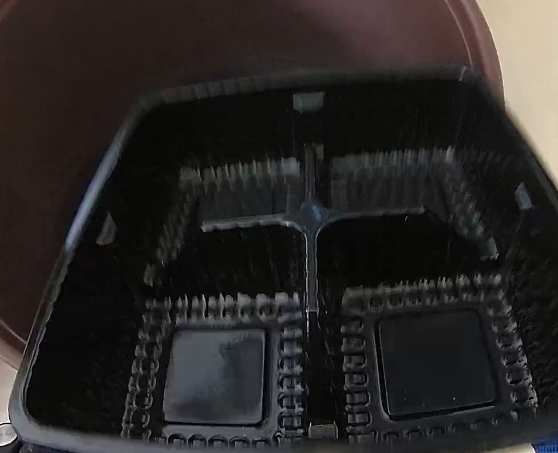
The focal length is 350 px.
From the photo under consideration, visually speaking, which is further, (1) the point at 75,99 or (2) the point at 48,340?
(1) the point at 75,99

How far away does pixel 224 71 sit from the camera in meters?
0.306

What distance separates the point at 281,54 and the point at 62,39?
6.16 inches

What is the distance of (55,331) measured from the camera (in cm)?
8.1

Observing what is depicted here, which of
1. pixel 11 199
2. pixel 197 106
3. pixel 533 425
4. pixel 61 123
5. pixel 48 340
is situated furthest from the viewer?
pixel 61 123

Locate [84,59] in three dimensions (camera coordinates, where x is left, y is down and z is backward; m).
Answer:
(0.130, -0.107, -0.232)

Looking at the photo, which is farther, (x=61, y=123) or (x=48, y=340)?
(x=61, y=123)

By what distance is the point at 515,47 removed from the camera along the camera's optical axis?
418mm

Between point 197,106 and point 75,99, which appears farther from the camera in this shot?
point 75,99

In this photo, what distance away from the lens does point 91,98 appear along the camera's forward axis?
25.9cm

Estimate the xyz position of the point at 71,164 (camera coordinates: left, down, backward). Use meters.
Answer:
(0.146, -0.042, -0.260)

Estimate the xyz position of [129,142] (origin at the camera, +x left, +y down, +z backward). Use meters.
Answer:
(0.045, -0.024, -0.115)

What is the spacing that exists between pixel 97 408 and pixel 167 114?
84 millimetres

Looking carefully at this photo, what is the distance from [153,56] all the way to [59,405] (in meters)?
0.256

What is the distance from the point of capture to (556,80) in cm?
40.5

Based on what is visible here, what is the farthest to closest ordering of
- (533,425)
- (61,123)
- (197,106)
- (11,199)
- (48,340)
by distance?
(61,123) → (11,199) → (197,106) → (48,340) → (533,425)

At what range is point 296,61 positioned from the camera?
0.924 feet

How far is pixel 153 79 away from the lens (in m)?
0.287

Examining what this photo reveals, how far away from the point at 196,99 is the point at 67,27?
0.161m

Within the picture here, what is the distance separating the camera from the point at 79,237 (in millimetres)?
93

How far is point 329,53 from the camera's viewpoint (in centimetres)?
25.8

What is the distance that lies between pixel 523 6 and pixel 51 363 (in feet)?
2.034

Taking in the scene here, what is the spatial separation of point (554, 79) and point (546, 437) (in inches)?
20.00
